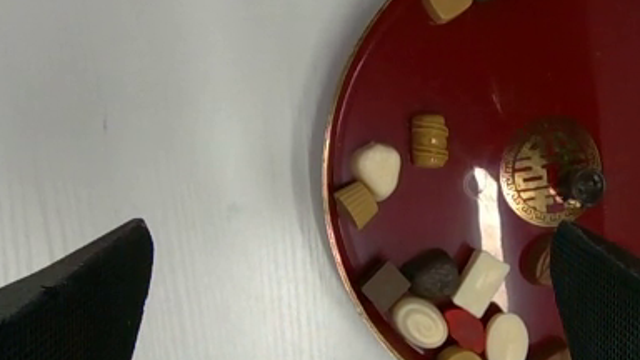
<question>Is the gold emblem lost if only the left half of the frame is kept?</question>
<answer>Yes.</answer>
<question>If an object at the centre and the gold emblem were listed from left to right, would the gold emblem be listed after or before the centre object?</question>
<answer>After.</answer>
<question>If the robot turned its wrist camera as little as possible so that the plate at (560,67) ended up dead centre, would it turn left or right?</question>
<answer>Right.</answer>
